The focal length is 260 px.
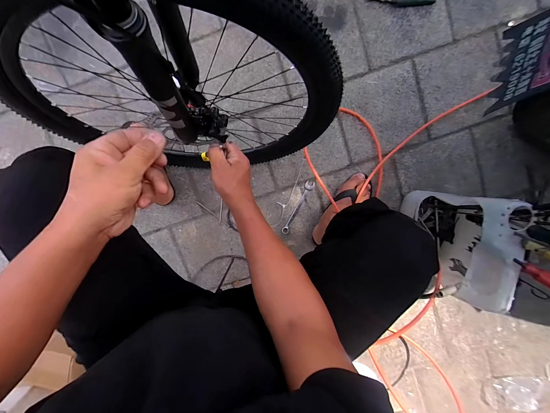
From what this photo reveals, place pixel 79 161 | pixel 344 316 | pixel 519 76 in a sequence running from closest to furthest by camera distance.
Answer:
pixel 79 161, pixel 344 316, pixel 519 76

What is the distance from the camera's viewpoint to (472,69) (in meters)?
0.737

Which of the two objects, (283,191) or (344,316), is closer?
(344,316)

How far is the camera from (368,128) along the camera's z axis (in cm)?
78.6

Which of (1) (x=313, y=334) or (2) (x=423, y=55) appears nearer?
(1) (x=313, y=334)

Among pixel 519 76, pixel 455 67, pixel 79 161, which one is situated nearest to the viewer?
pixel 79 161

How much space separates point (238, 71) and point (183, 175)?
1.183 ft

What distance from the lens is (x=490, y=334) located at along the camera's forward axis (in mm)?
873

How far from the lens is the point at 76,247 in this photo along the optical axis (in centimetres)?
27.6

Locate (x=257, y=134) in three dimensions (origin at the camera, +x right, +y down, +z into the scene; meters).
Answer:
(-0.055, -0.225, 0.802)

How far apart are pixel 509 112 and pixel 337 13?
58.0 centimetres

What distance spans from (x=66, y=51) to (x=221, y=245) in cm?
74.7

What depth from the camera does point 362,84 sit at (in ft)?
2.509

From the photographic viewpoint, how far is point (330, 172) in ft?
2.676

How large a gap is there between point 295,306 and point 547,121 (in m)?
0.838

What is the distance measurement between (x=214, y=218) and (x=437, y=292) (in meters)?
0.651

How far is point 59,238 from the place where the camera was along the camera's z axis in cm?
26.3

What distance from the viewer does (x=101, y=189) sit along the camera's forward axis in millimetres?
273

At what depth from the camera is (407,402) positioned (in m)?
0.911

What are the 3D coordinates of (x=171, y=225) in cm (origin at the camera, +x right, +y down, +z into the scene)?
(-34.3, 6.4, 85.4)

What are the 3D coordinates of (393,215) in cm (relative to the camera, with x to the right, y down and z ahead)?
(17.9, 1.4, 38.6)

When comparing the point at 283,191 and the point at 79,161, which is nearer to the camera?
the point at 79,161

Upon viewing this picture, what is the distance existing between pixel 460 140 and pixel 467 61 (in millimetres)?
221
